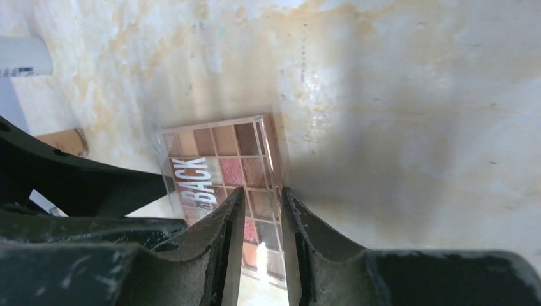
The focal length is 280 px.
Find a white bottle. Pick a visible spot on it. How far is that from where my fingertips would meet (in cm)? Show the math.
Where the fingertips would meet: at (263, 193), depth ≈ 14.9 cm
White bottle: at (25, 57), depth ≈ 30.8 cm
Ahead = object depth − fingertip depth = 30.8 − 14.9 = 15.9 cm
Right of the fingertips ≈ -27.4 cm
Down from the fingertips ≈ -13.0 cm
Total distance = √(ahead² + right² + down²) = √(15.9² + (-27.4)² + (-13.0)²) = 34.2 cm
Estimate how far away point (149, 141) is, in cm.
23.1
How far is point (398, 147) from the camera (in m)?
0.11
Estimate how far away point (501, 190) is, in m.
0.09
